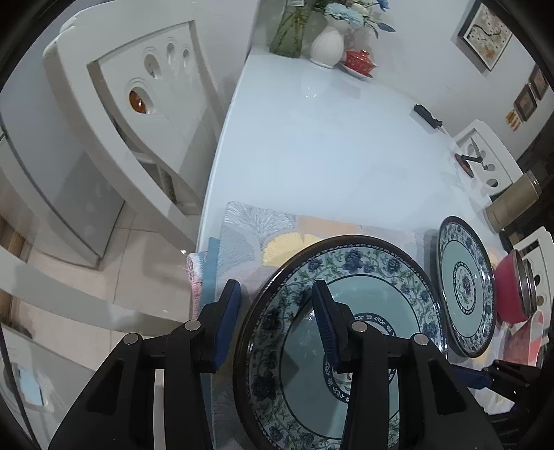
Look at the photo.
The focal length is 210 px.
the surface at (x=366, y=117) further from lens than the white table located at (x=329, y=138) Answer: Yes.
